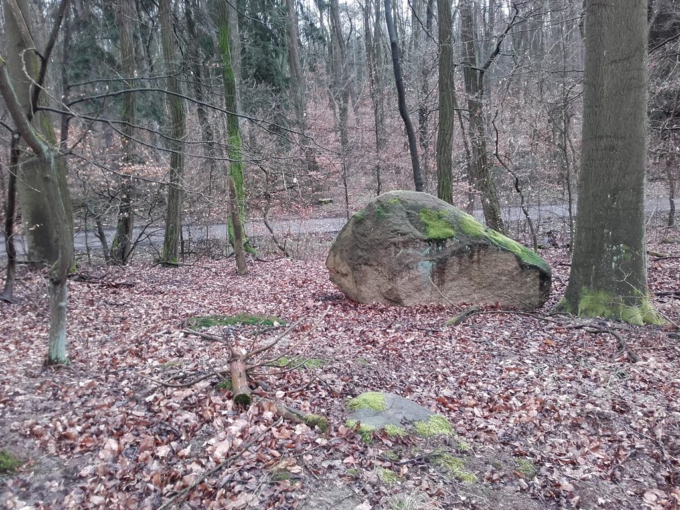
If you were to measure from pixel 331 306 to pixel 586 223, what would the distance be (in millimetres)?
4236

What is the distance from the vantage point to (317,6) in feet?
91.5

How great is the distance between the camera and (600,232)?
6.54m

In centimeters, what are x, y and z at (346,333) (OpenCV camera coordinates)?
(10, 113, 691)

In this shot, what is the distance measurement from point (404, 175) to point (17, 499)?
17.3 m

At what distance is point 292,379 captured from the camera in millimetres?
4766

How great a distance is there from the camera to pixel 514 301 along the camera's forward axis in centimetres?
802

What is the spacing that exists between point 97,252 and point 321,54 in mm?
18875

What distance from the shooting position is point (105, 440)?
3.62m

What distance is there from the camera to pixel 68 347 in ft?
19.0

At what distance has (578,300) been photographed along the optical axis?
22.6 feet

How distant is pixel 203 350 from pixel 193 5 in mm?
14971

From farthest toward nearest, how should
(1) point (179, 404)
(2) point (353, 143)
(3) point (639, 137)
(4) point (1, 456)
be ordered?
(2) point (353, 143) > (3) point (639, 137) > (1) point (179, 404) > (4) point (1, 456)

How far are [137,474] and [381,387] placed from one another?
2438 mm

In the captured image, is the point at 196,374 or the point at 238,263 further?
the point at 238,263

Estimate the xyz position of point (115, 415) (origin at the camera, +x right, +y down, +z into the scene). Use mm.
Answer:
(-1871, 1335, 3971)

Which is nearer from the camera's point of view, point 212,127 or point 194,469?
point 194,469

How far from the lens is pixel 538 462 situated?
12.4ft

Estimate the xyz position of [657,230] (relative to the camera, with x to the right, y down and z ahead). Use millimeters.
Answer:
(9844, -753, 14812)

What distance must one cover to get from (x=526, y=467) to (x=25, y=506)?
3.50 m

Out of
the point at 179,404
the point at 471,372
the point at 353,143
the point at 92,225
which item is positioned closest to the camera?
the point at 179,404

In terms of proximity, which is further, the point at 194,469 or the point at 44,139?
the point at 44,139

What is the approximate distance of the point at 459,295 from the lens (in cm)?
820
